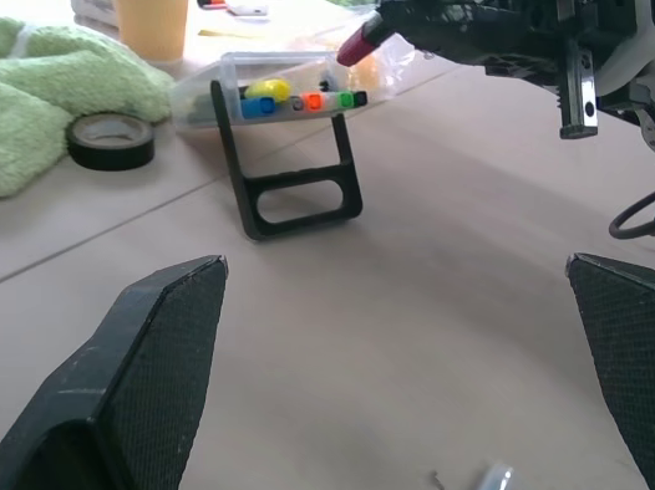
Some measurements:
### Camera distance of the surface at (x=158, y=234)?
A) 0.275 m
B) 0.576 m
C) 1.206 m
A

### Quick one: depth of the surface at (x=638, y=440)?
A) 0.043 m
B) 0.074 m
B

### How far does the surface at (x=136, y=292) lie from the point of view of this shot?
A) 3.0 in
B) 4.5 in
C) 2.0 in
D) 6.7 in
A

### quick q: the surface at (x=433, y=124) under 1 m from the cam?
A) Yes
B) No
A

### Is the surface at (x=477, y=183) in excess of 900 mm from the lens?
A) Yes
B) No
B

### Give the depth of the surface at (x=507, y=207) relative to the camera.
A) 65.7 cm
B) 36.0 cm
B

